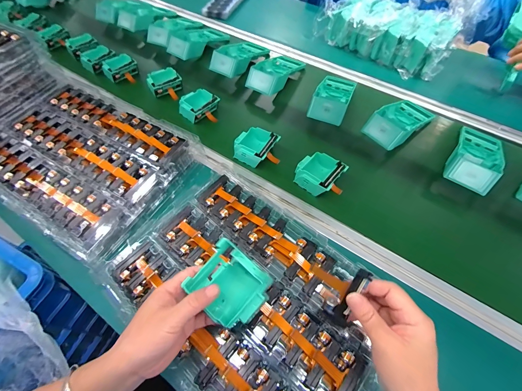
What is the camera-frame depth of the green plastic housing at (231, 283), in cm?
30.7
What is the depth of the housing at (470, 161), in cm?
54.3
